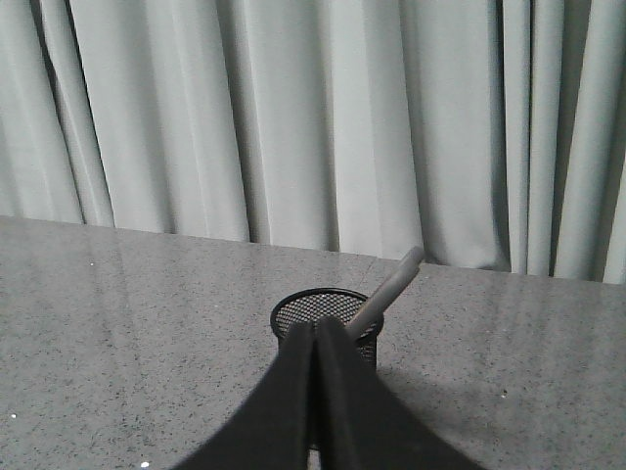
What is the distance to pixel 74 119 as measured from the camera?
810 millimetres

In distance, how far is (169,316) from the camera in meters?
0.57

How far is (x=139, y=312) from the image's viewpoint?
1.920ft

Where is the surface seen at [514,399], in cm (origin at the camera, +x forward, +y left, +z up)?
(42.2, -17.3, -15.3)

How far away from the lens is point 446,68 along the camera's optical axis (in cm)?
63.1

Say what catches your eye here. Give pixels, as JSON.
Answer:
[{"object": "bucket", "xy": [323, 313]}]

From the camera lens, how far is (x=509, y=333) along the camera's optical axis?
0.52 m

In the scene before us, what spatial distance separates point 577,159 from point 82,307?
63.6cm

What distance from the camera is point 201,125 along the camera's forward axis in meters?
0.74

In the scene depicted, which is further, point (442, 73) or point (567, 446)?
point (442, 73)

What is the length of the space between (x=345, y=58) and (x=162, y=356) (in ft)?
1.43

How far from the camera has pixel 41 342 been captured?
1.746ft

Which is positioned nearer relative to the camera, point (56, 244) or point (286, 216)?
point (286, 216)

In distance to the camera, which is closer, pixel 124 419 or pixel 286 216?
pixel 124 419

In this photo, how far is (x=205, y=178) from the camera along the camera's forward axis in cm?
77.1

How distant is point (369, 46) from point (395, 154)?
0.14 metres

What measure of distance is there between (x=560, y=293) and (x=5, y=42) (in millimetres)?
922

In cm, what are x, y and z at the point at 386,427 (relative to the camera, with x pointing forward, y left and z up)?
(7.0, -1.0, -2.9)
